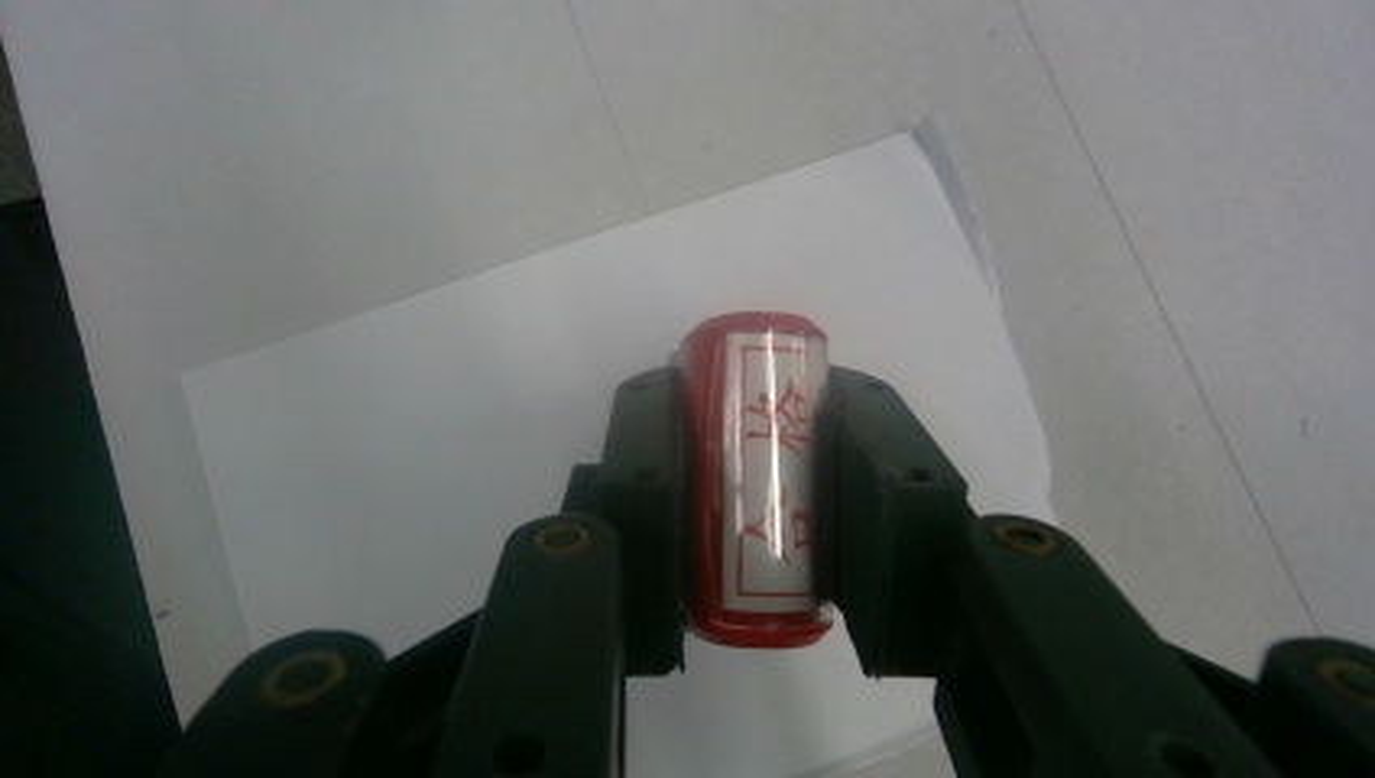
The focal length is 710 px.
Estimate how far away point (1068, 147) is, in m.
0.147
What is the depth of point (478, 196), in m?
0.138
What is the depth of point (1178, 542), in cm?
13.6
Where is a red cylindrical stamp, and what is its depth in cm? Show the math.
Pixel: (757, 367)
Opposite edges: (753, 312), (757, 646)
Size in the image = sqrt((757 - 753)**2 + (646 - 312)**2) = 334 px
Physical size ~ 4.3 cm
Distance from the camera = focal length * physical size / size in the image = 710 * 4.3 / 334 = 9.1 cm
